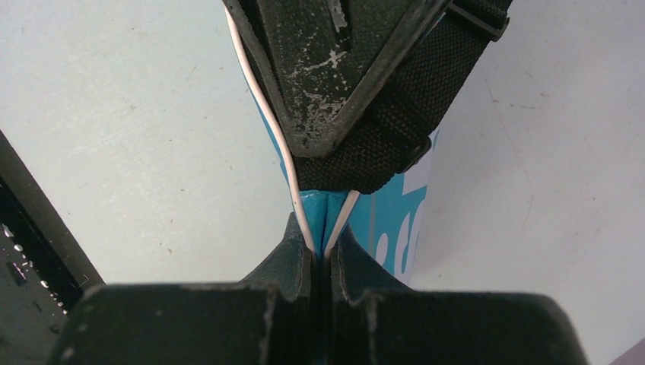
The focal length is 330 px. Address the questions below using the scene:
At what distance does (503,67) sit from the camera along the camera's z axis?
33.0 cm

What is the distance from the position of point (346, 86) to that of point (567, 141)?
1.258 feet

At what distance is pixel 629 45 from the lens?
0.36 metres

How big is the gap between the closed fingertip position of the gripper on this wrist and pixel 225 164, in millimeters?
155

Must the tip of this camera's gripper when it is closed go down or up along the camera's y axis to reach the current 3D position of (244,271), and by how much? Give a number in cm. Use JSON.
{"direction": "down", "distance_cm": 6.1}

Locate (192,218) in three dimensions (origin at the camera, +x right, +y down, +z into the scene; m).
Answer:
(-0.112, 0.030, 0.275)

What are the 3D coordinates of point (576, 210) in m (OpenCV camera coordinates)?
(0.287, 0.032, 0.371)

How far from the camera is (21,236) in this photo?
0.25m

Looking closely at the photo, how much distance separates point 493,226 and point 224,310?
369 mm

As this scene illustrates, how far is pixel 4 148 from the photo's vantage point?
0.24 meters

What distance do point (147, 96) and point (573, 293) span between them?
0.49 meters

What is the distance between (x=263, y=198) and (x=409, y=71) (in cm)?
21.4

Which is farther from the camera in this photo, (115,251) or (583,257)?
(583,257)

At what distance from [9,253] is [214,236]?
0.487 ft

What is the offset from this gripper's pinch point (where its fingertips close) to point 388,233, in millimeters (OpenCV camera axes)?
(42, 16, 63)

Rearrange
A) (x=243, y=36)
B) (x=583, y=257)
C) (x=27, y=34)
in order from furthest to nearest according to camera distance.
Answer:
(x=583, y=257), (x=27, y=34), (x=243, y=36)

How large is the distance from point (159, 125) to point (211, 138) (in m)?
0.04

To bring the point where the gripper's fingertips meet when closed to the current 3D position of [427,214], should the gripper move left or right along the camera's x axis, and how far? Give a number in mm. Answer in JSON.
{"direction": "right", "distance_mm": 103}

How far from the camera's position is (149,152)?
10.34 inches

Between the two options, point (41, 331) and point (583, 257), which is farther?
point (583, 257)

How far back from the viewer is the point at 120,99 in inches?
10.00

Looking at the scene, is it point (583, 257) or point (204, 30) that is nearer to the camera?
point (204, 30)

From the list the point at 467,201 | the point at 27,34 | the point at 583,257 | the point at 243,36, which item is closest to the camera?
the point at 243,36

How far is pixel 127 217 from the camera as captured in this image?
26.4 cm

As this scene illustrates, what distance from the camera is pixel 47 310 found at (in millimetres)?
256

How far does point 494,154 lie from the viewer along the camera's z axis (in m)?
0.34

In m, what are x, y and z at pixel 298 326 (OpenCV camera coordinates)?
(-0.004, 0.021, 0.048)
